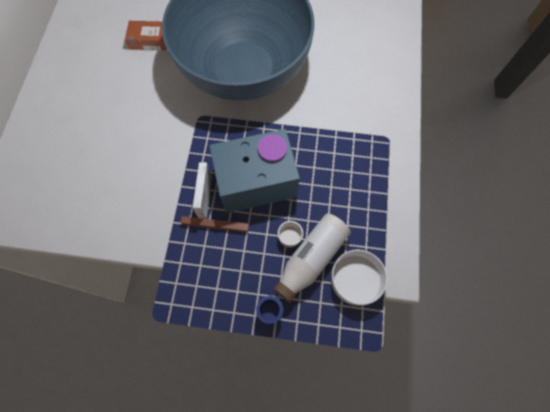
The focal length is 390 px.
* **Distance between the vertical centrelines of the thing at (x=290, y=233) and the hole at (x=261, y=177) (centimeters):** 8
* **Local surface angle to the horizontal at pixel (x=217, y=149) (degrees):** 0
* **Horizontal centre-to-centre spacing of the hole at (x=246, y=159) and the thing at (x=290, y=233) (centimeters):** 12
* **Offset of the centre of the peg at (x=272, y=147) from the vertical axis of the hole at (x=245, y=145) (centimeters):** 4
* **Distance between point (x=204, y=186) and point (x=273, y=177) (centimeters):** 11
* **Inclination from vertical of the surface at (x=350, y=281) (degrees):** 90
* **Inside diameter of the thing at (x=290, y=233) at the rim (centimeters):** 3
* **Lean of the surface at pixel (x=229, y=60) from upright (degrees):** 90
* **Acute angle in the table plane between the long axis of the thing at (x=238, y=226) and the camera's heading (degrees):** 83
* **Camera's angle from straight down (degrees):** 20
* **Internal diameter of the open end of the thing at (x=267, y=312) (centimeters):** 3
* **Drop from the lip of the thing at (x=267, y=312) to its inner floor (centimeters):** 3
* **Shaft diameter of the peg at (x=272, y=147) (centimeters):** 4
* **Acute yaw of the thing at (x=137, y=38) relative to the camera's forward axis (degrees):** 87
